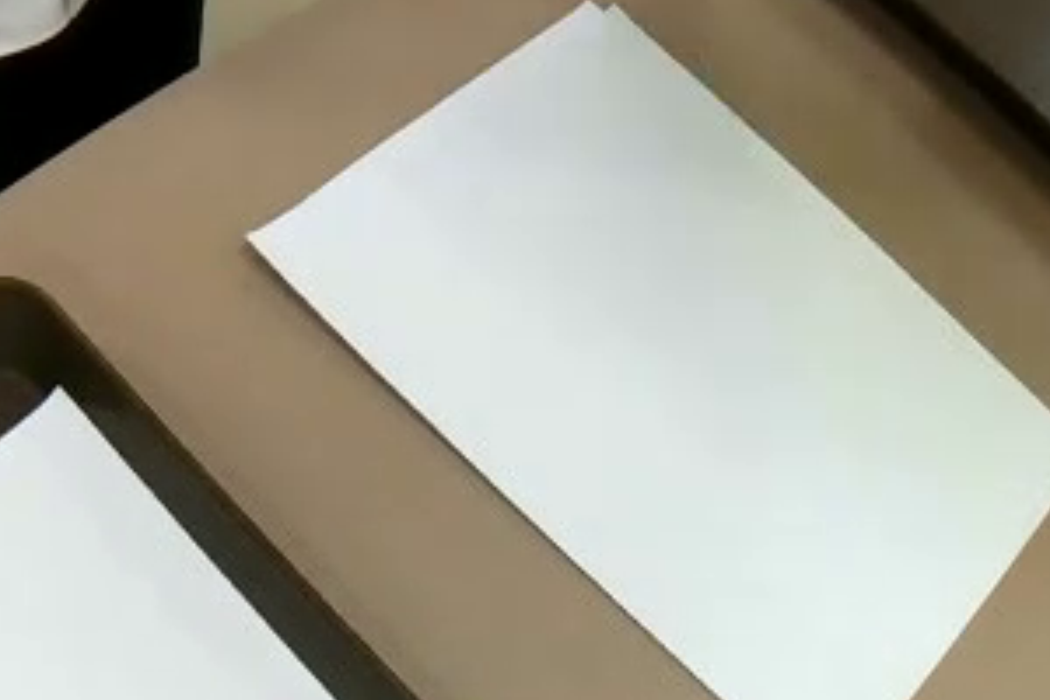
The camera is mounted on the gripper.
how long the paper near <596, 281> is? Tell me briefly. Answer: About 29.9 cm, I think.
Estimate the camera's range to the paper near <596, 281>. Answer in a sentence. Answer: It's roughly 49.8 cm from the lens.
